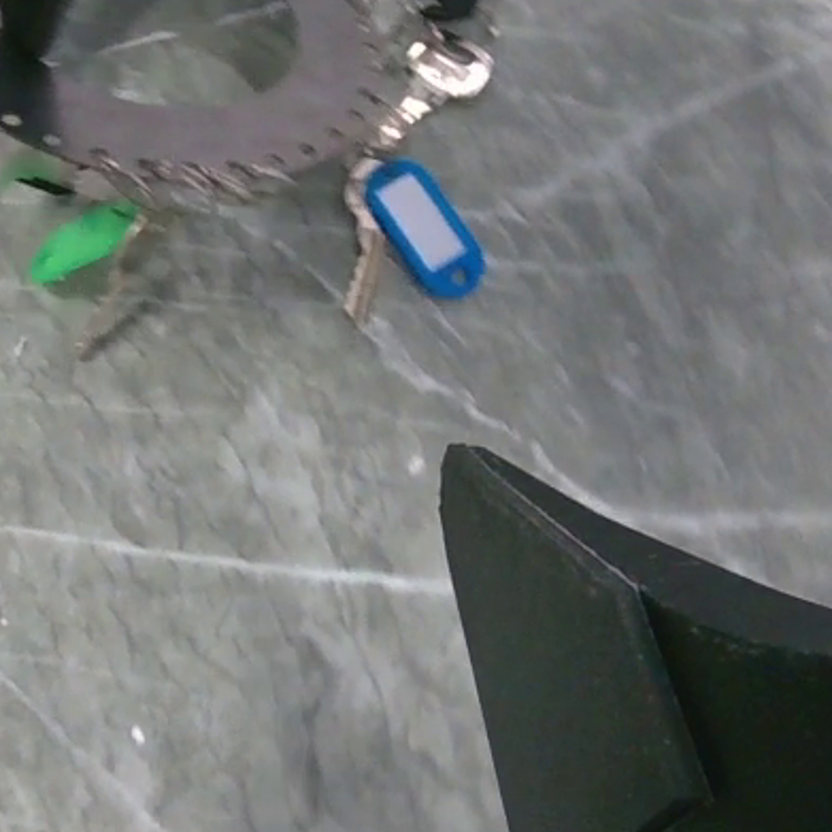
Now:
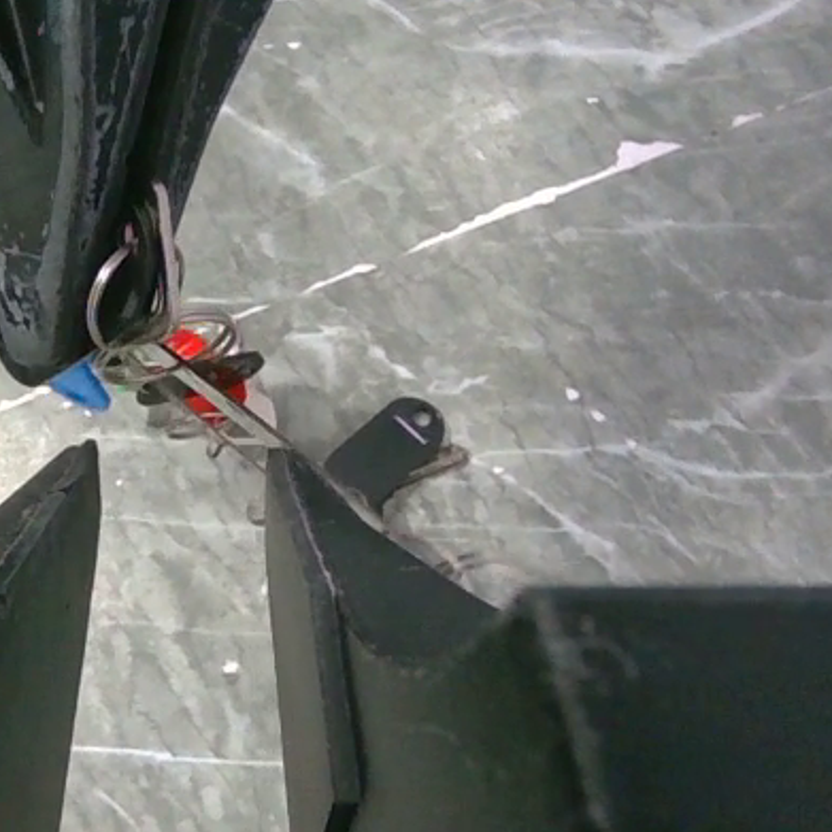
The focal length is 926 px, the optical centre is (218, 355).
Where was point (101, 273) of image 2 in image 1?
moved
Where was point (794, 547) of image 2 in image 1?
[559, 336]
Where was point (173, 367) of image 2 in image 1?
moved
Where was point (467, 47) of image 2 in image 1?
out of view
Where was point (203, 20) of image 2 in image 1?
moved
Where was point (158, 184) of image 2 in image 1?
moved
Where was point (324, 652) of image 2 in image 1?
on the gripper
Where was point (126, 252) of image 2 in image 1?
moved
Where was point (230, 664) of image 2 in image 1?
out of view
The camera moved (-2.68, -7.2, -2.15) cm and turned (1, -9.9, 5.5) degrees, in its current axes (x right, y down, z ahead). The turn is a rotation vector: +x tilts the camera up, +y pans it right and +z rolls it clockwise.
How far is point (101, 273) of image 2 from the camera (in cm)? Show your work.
In image 1: it moved, so can't triangulate
Estimated depth ≈ 12.7 cm
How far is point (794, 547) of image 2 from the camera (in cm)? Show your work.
In image 1: (559, 336)
Lens distortion: small
Without the rotation = (559, 336) rotated by (-1, 9.9, -5.5) degrees = (752, 308)
Shift in y = 308 - 547 = -239 px
Pixels from centre = 308 - 355 = -47 px
Depth = (focal length * move down - pixels from centre * move ahead) / shift = (926 * (-7.2) - (-47) * (-2.15)) / (-239) = (-6667.2 - 101.05) / (-239) = -6768.25 / (-239) = 28.3 cm
